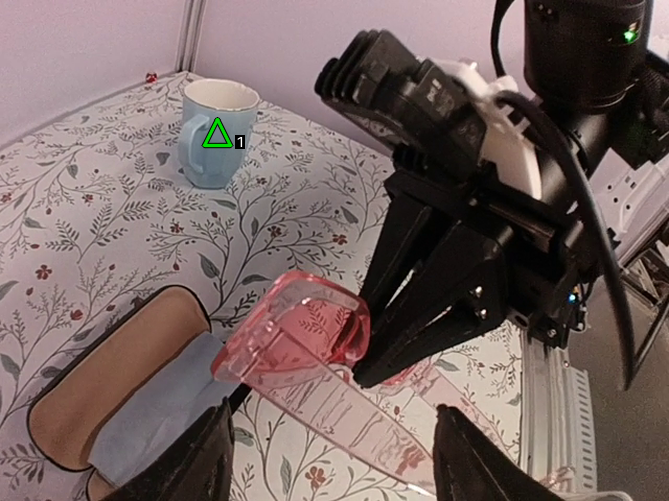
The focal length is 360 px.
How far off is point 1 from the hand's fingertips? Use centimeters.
30.9 centimetres.
